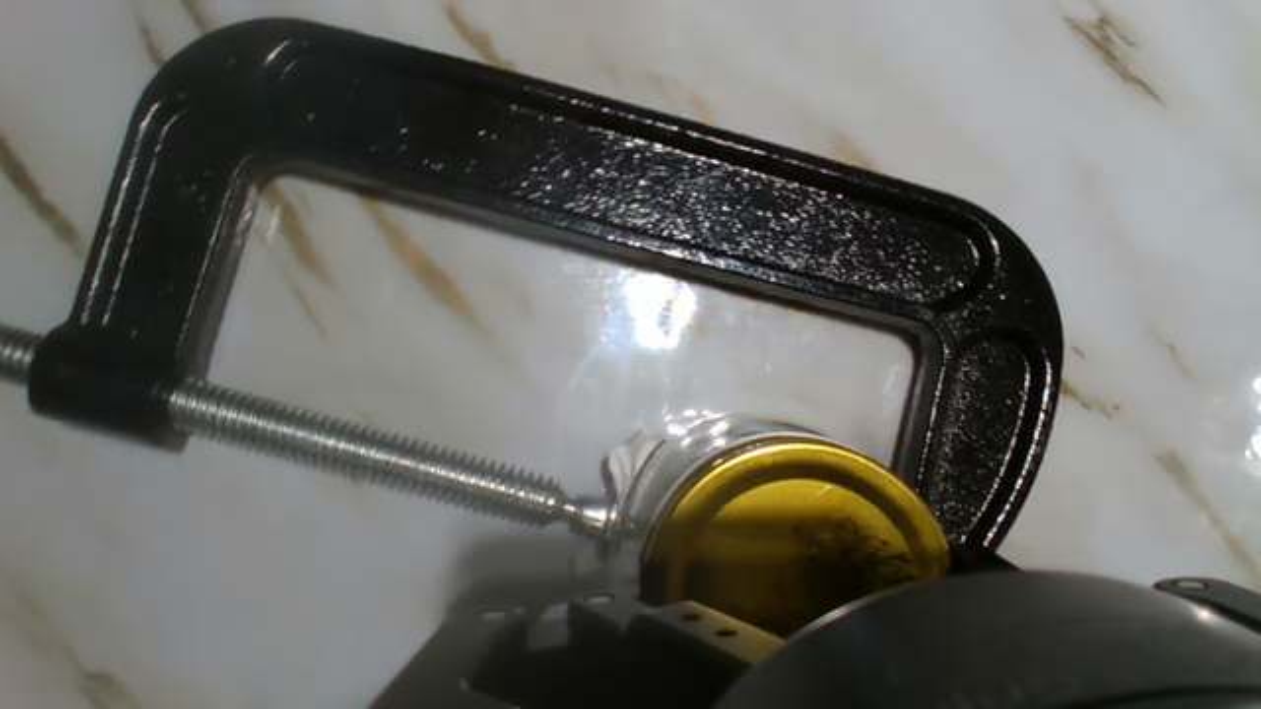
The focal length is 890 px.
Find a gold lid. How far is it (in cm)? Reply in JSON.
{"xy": [798, 530], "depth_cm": 20.3}
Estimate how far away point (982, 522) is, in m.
0.278
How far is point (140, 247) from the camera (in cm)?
26.6
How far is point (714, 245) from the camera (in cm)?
28.2
